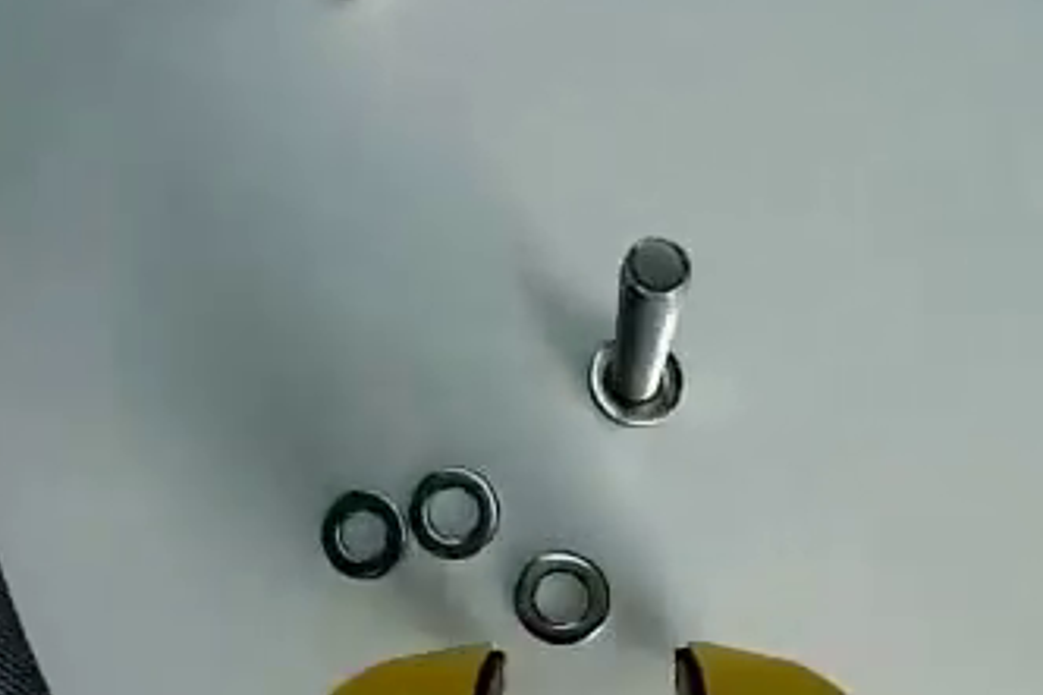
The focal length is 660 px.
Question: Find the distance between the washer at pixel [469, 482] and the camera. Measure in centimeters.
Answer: about 13.6 centimeters

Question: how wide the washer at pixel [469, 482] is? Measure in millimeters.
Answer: about 19 millimeters

